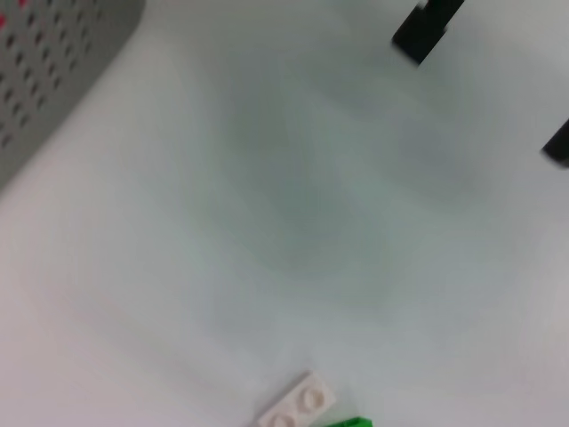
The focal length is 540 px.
### Which of the spot at (x=44, y=132) and the spot at (x=500, y=70) is the camera farther from?
spot at (x=500, y=70)

### Which of the spot at (x=204, y=137) and the spot at (x=20, y=143) is the camera farther from?
spot at (x=204, y=137)

### Which of the spot at (x=499, y=28) and the spot at (x=338, y=199) is the camera farther from?
spot at (x=499, y=28)

### How far from the spot at (x=499, y=28) is the spot at (x=338, y=199), in centimetres? No need to be exact.
14

### How much distance separates the camera from the spot at (x=393, y=54), in centimetres? No need to be exact.
29

